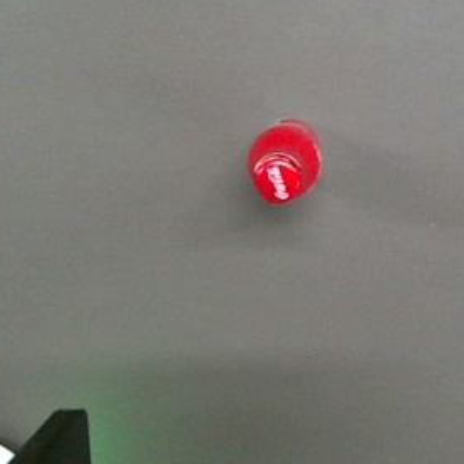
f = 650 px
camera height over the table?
about 55.2 centimeters
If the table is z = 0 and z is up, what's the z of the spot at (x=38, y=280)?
about 0.0 centimeters
